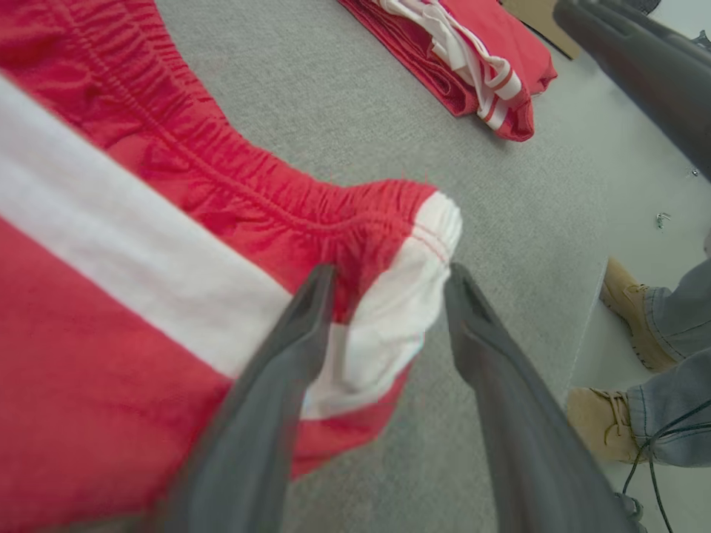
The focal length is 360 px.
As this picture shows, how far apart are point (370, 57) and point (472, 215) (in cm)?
12.9

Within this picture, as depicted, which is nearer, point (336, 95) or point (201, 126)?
point (201, 126)

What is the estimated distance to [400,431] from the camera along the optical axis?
12.4 cm

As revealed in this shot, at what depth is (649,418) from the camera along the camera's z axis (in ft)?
1.603

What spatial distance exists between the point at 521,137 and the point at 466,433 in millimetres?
192

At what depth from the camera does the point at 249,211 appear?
12.0 cm

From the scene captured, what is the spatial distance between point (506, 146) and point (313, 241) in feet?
0.686

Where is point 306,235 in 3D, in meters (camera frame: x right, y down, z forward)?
(-0.016, -0.010, 0.117)

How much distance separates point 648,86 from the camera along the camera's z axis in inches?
4.10

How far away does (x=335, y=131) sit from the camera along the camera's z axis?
177 millimetres

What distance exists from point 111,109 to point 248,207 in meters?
0.050

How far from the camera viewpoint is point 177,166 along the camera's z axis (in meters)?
0.118

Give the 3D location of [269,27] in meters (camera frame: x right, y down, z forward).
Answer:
(-0.049, -0.136, 0.199)

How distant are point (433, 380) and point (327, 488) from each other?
5.6cm

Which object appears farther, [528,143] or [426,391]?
[528,143]

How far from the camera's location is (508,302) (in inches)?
7.23

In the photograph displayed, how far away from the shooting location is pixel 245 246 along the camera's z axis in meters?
0.113

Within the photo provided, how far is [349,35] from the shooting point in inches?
9.35

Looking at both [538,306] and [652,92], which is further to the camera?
[538,306]

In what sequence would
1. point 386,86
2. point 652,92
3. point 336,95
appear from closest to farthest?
point 652,92 → point 336,95 → point 386,86

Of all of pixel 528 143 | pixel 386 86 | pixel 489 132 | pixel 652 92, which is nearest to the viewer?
pixel 652 92

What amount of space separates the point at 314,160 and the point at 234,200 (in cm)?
5.1

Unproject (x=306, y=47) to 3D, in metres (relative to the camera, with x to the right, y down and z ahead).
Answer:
(-0.028, -0.128, 0.205)
